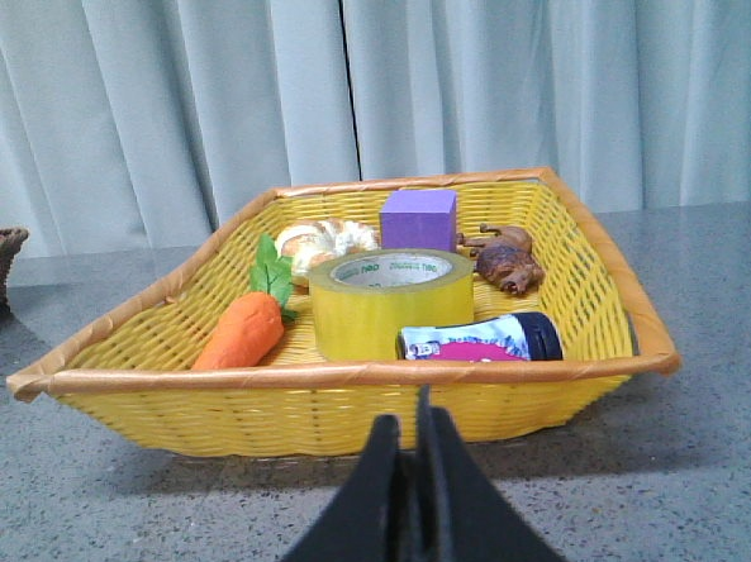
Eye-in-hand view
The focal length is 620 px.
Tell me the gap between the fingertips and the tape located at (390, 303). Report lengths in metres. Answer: 0.255 m, roughly.
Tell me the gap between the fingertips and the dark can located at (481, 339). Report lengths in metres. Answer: 0.193 m, roughly.
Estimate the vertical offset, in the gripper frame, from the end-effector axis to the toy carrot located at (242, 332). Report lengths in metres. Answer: Move the gripper 0.092 m down.
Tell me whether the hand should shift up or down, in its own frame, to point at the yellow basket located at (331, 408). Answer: The gripper should go down.
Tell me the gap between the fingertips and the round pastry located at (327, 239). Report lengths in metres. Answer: 0.436 m, roughly.
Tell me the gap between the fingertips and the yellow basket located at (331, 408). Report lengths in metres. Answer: 0.161 m, roughly.
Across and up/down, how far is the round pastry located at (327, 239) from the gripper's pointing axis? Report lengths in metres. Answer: It's 0.071 m left and 0.079 m down.
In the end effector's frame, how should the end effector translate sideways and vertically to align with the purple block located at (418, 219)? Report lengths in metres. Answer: Go 0.008 m right and 0.055 m down.
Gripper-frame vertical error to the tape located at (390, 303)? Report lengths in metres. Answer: It's 0.067 m down in the gripper's frame.
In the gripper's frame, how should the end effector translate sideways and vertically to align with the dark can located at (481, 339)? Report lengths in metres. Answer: Go 0.035 m right and 0.060 m down.
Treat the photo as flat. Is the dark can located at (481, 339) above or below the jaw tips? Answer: In the photo, the dark can located at (481, 339) is above the jaw tips.
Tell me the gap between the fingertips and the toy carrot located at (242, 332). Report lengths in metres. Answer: 0.295 m, roughly.
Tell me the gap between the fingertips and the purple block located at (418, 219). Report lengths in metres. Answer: 0.405 m, roughly.
